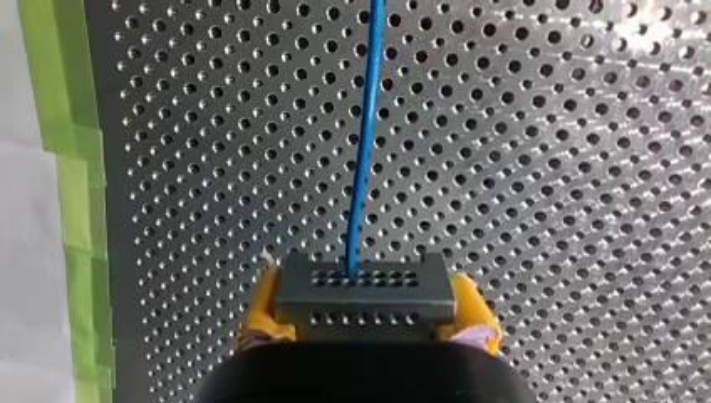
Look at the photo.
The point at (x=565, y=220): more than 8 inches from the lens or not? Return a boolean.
true
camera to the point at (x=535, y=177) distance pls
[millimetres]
Roughly 357 millimetres.
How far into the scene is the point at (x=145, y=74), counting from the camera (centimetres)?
36.3 centimetres from the camera.
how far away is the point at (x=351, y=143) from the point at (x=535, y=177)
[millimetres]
Somewhere around 133 millimetres.
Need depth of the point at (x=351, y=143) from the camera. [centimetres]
It's 36.4 centimetres away.
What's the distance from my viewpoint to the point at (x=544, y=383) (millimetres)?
About 424 millimetres from the camera.
